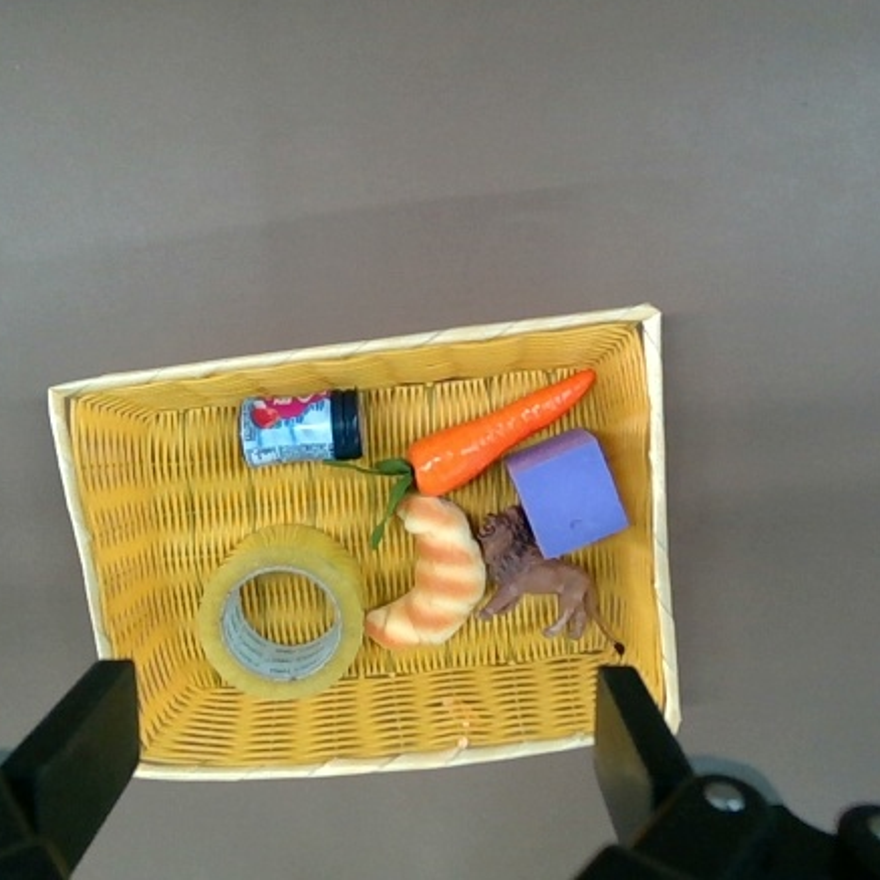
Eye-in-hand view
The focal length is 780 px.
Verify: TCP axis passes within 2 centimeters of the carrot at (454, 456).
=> no
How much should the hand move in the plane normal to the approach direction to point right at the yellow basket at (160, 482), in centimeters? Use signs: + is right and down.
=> [-17.6, 4.5]
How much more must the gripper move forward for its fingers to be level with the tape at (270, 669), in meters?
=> 0.362
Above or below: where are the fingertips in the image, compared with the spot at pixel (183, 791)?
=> above
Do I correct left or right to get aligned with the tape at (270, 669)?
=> left
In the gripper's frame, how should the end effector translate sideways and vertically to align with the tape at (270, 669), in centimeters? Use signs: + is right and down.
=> [-9.4, 17.1]
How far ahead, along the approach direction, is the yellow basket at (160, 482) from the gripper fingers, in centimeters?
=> 39.4
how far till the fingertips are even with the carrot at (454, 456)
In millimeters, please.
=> 360
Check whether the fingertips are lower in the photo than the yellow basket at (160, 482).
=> yes
